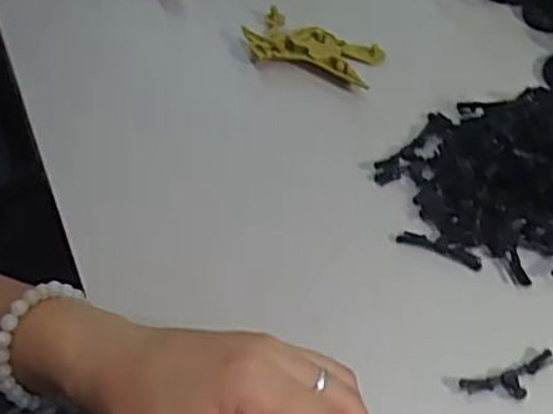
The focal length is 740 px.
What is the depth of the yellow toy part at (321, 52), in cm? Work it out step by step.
Opposite edges: (243, 38), (367, 85)
True size ≈ 9.4 cm
Apparent size = √((367 − 243)² + (85 − 38)²) = 133 px
Depth = focal length × true size ÷ apparent size = 740 × 9.4 ÷ 133 = 52.3 cm
